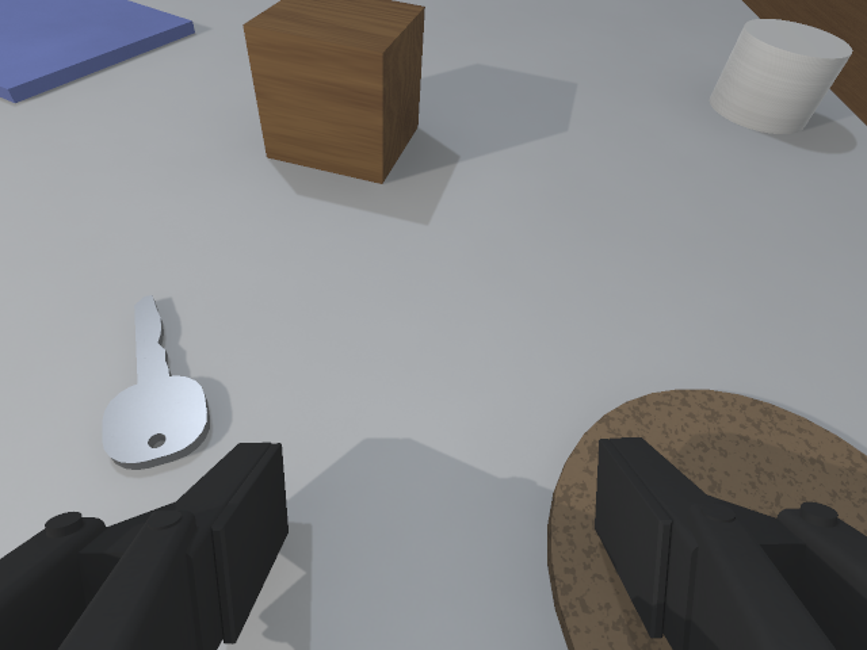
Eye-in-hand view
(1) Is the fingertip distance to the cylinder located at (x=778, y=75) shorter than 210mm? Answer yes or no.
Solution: No.
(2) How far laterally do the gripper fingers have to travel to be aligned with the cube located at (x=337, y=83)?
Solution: 36mm left, more or less.
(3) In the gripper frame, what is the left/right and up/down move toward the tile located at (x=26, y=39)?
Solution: Move 203mm left and 144mm up to align with the tile located at (x=26, y=39).
